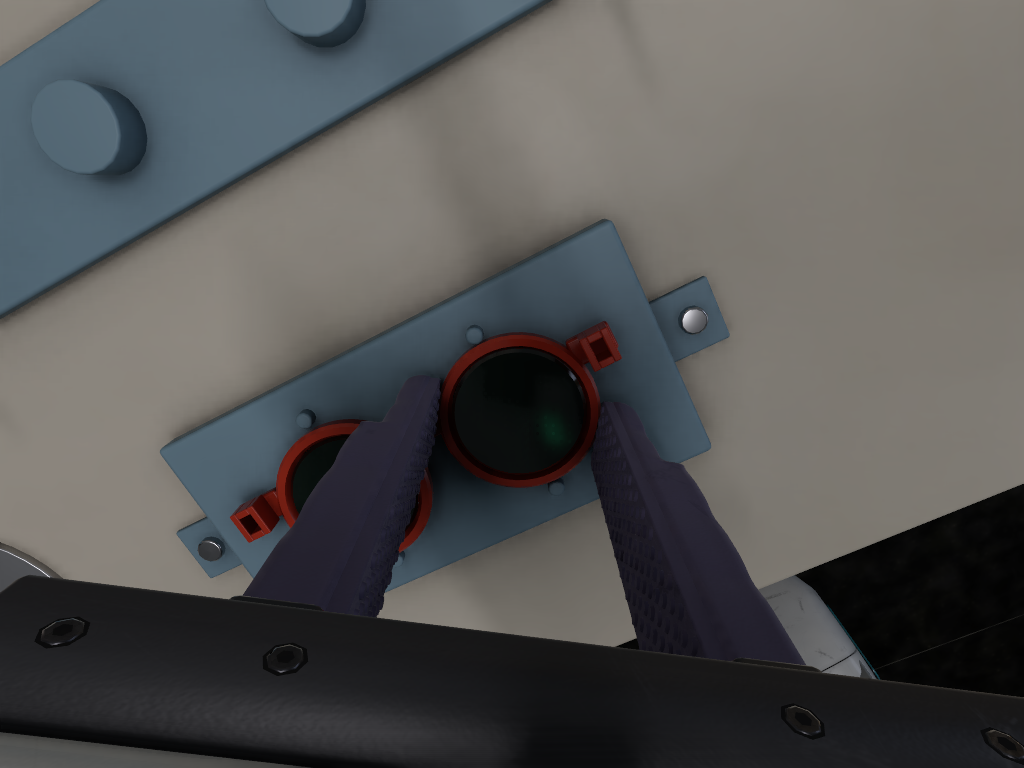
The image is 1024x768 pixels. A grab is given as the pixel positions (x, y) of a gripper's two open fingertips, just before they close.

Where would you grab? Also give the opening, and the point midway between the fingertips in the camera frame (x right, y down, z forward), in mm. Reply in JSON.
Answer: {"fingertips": [[98, 44], [102, 208]], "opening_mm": 47, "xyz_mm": [-126, -78, 187]}

